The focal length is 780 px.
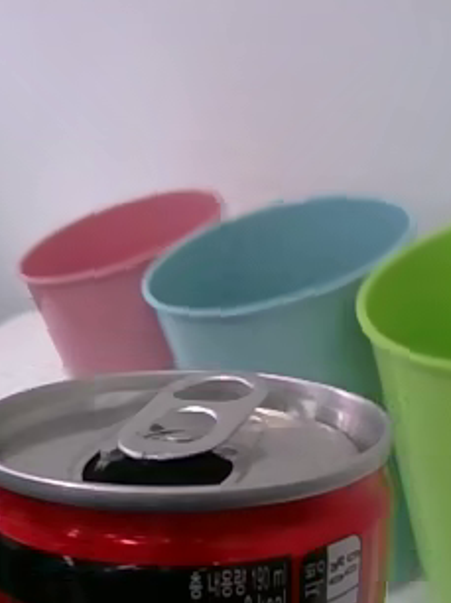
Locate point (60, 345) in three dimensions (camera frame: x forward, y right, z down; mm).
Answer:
(567, -122, 33)

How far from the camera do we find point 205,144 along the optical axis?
0.763 metres

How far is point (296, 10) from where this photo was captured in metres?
0.626

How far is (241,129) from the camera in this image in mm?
722

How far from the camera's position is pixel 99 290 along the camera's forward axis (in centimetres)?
51.9

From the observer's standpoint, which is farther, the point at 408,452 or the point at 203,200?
the point at 203,200

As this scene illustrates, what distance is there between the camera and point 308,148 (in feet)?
2.227

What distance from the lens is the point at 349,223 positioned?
520mm

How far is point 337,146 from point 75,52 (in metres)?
0.330

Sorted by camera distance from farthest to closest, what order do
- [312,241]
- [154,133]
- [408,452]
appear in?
[154,133]
[312,241]
[408,452]

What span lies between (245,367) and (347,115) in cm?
30.0

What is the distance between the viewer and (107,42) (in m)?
0.791

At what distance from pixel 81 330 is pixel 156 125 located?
326 mm

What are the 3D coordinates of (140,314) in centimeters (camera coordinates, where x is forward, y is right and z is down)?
(52.7, -5.8, 1.0)

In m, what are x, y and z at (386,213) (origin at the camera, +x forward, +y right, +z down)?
(0.489, 0.098, -0.052)

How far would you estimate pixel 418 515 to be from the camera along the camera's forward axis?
1.261 feet

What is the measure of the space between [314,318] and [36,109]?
0.644 m

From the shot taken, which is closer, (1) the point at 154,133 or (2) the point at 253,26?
(2) the point at 253,26

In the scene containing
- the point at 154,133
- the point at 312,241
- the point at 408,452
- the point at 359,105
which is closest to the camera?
the point at 408,452

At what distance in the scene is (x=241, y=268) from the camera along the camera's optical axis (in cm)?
54.6

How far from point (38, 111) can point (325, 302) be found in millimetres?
646

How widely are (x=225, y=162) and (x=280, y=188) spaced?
67 mm
